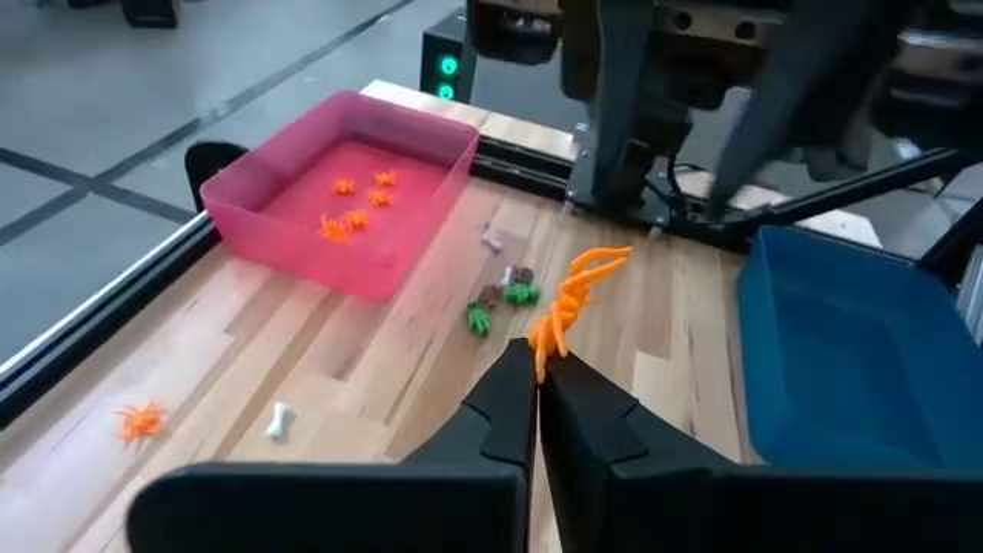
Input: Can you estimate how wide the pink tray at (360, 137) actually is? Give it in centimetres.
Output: Around 20.2 cm, I'd say.
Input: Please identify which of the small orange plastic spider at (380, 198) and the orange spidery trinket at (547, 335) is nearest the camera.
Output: The orange spidery trinket is closest.
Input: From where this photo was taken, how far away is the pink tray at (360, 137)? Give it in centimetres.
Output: About 63.0 cm from the camera.
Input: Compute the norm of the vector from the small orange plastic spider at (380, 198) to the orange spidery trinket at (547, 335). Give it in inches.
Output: About 19.3 in, straight-line.
